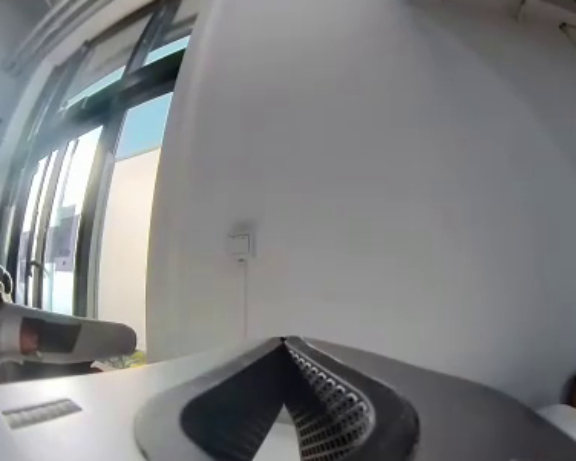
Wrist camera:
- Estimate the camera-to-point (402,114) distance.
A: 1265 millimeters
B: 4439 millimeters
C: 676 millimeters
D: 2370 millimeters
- C
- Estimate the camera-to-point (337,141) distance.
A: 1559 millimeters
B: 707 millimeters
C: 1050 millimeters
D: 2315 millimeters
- B
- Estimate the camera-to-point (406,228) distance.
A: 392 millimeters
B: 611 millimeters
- B
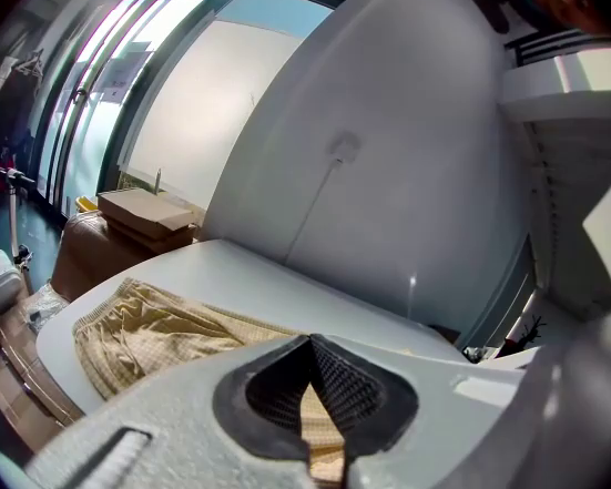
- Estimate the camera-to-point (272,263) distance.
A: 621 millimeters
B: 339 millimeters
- A
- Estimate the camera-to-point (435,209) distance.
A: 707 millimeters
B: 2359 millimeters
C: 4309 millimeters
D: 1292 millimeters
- A
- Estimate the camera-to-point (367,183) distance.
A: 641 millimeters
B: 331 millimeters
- A
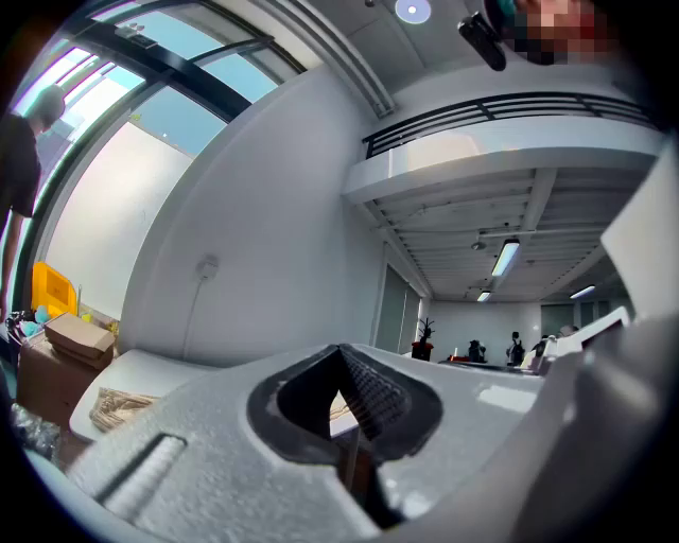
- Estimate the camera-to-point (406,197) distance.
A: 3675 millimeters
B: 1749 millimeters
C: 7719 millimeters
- B
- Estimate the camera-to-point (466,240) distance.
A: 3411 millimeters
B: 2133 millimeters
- B
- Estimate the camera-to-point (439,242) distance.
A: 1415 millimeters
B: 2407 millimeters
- B
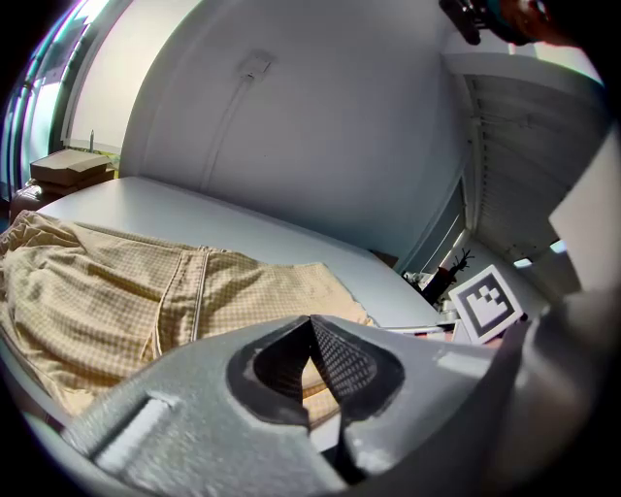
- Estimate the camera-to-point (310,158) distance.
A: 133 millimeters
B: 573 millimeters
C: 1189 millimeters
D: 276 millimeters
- B
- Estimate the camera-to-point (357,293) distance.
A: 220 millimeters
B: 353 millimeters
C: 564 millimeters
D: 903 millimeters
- B
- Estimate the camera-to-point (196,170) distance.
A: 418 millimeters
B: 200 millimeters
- A
